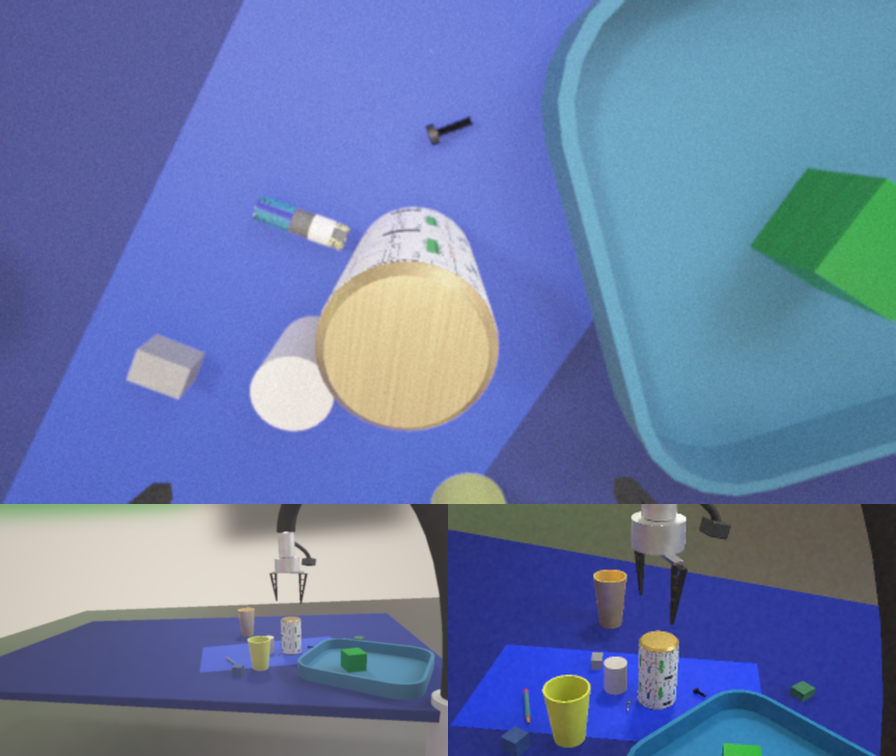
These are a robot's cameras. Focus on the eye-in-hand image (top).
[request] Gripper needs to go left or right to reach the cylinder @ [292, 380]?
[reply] Left, I think.
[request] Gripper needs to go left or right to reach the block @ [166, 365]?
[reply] Left, I think.
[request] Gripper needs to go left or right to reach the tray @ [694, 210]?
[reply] Right, I think.
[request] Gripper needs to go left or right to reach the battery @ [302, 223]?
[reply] Left, I think.
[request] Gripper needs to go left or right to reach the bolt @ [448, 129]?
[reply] Right, I think.
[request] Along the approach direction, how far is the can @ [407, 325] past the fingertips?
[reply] Around 2.3 inches forward.
